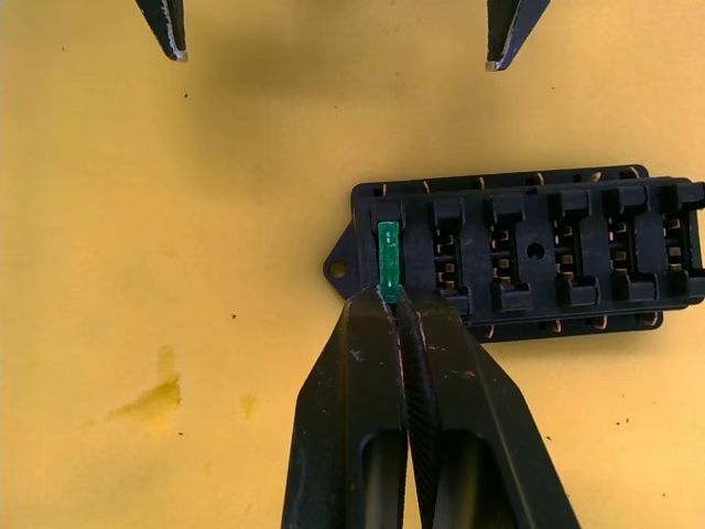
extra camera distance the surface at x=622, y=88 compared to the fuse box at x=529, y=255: 0.021 m
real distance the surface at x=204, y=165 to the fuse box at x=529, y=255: 0.099 m
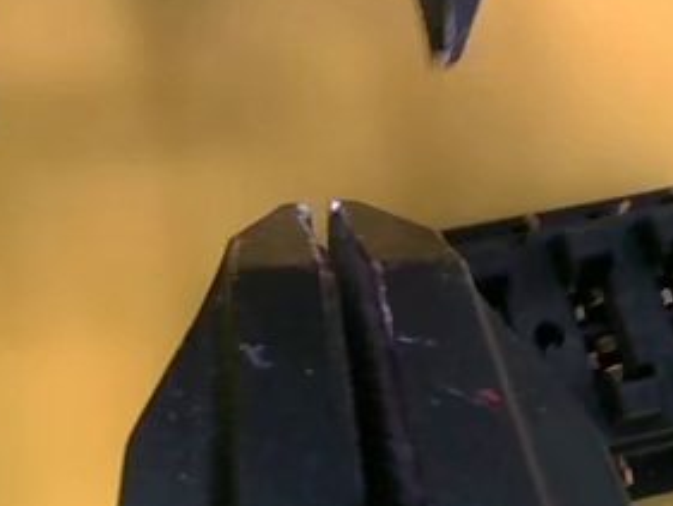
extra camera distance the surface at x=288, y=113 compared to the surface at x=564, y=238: 0.035 m
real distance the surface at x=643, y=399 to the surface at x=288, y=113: 0.084 m
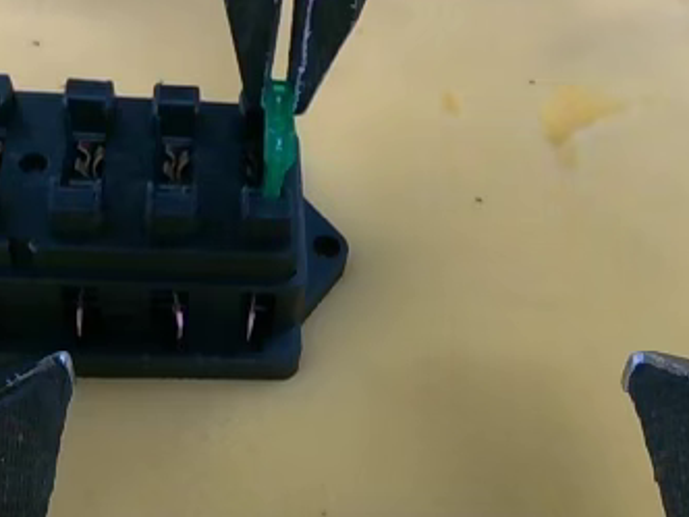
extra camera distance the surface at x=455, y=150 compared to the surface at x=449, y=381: 0.035 m
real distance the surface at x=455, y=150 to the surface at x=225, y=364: 0.073 m
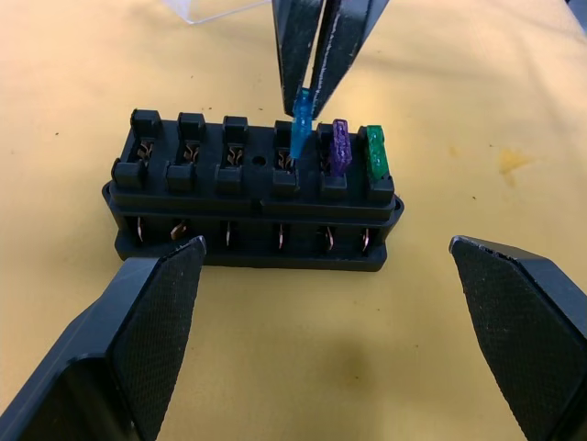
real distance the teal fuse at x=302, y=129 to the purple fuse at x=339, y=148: 0.013 m
